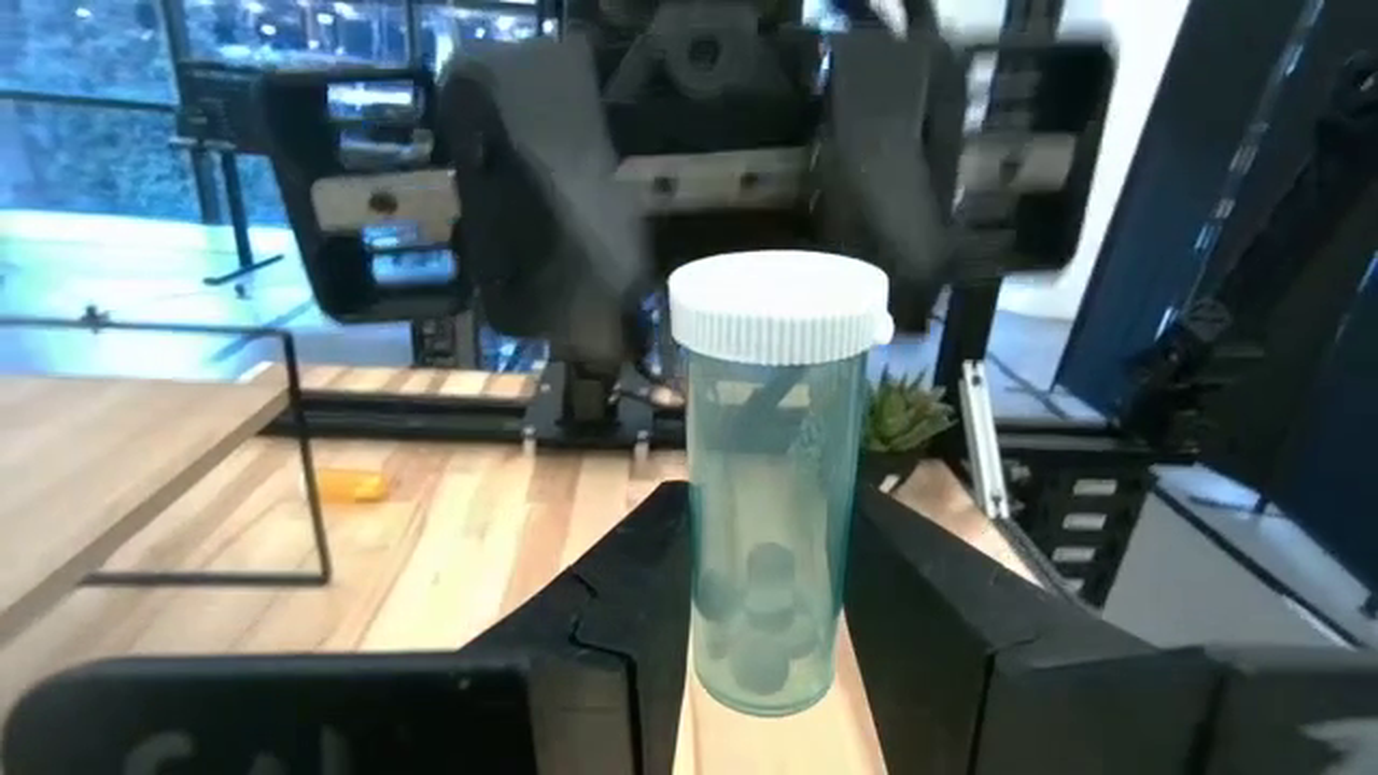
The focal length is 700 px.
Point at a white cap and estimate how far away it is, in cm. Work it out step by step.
Position in the image: (771, 308)
Opposite edges: (670, 307), (886, 307)
Size in pixels = 886 - 670 = 216 px
True size ≈ 2.6 cm
Distance from the camera = focal length * true size / size in pixels = 700 * 2.6 / 216 = 8.4 cm
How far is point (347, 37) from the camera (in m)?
3.421
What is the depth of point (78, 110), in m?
3.497
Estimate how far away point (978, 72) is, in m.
0.143
